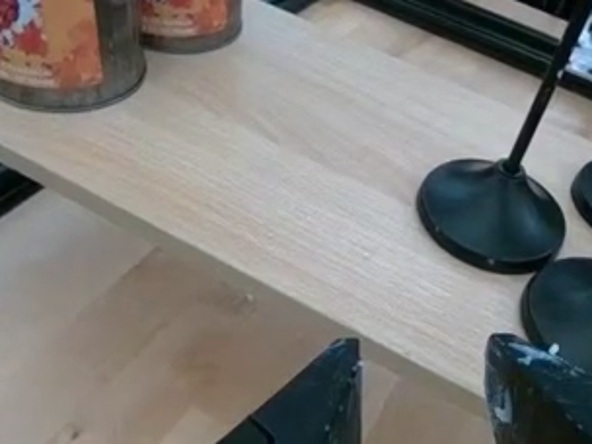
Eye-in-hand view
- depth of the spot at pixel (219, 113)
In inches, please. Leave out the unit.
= 12.3
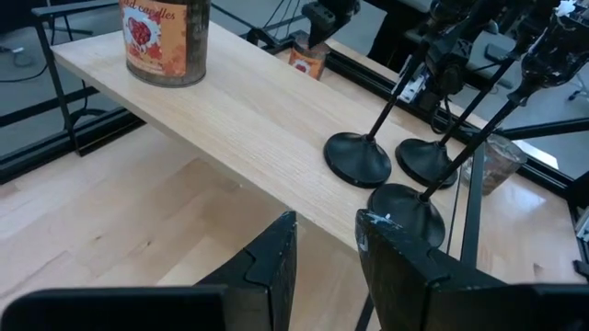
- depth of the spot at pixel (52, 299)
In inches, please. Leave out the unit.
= 1.4
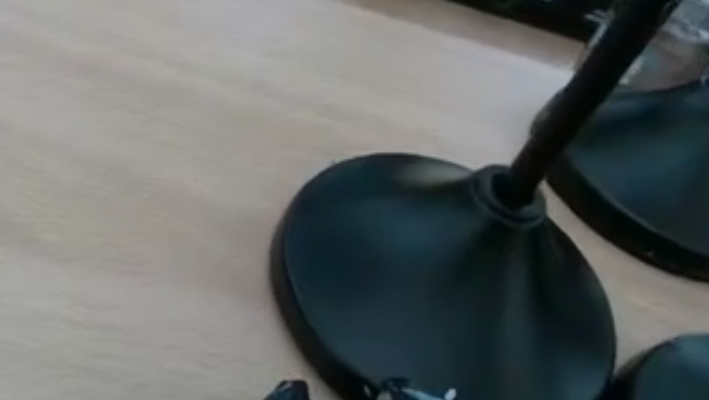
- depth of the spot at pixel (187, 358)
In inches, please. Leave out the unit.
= 4.1
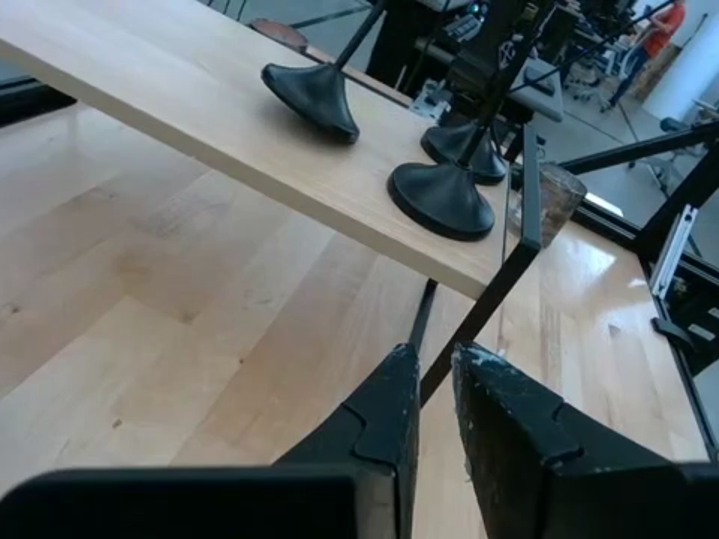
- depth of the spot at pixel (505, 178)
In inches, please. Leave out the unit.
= 14.2
